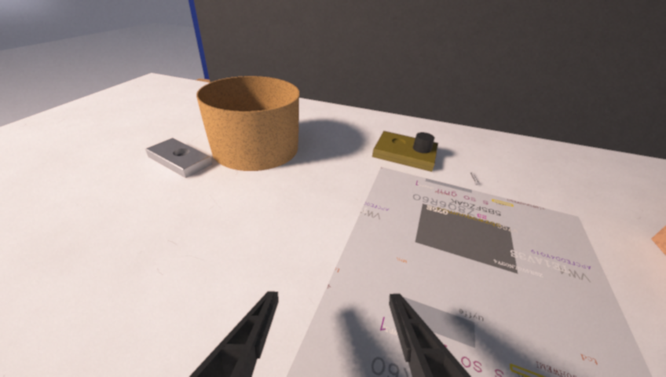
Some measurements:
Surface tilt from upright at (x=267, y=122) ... 1°
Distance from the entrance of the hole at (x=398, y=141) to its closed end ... 0.3 centimetres
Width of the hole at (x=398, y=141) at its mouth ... 1.8 centimetres
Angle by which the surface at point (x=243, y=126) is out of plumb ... 1°
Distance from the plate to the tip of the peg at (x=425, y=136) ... 1.8 centimetres
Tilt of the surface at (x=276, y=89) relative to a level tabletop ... 89°
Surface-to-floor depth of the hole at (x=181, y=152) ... 0.6 centimetres
